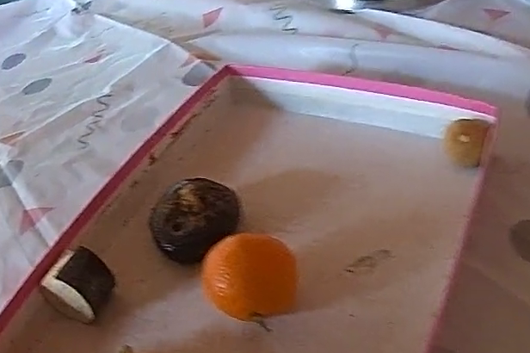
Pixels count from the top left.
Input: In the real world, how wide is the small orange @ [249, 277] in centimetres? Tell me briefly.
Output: The small orange @ [249, 277]: about 4.1 cm.
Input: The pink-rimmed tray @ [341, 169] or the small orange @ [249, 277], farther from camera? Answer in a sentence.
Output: The pink-rimmed tray sits farther back.
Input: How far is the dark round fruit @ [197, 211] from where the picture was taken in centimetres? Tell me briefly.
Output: Close to 25.3 cm.
